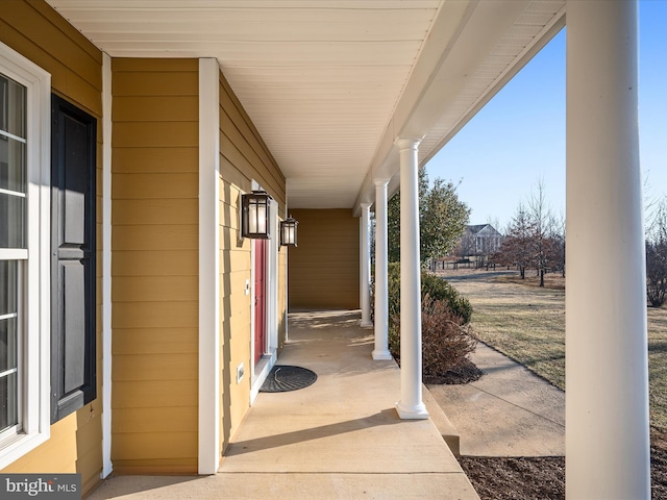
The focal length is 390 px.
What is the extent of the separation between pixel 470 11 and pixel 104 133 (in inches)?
80.8

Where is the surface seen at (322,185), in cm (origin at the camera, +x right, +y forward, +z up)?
(-19, 687, 112)

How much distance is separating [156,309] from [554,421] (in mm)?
3579

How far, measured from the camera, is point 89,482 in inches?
83.7

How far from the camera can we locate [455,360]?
4.92 metres

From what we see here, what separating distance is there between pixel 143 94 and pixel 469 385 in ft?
14.2

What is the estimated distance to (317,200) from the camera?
8594mm

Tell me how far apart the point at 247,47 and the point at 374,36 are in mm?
728

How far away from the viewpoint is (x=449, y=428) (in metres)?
3.01

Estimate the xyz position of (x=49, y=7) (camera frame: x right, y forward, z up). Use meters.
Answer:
(-1.36, 1.88, 1.16)

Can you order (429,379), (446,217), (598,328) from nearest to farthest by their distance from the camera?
1. (598,328)
2. (429,379)
3. (446,217)

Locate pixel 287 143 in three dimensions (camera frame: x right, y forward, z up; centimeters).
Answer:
(-50, 428, 116)

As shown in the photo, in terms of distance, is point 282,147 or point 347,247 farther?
point 347,247

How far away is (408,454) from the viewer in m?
2.55

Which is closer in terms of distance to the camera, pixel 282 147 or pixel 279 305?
pixel 282 147

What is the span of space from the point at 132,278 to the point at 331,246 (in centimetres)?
772

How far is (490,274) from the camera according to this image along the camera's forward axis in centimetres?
1130

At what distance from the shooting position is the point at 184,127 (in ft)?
7.78

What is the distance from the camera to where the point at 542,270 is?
949cm

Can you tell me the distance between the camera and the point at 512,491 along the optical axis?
2553mm

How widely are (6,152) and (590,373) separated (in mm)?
2232

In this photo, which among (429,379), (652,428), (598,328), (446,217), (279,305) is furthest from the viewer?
(446,217)

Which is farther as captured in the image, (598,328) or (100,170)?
(100,170)
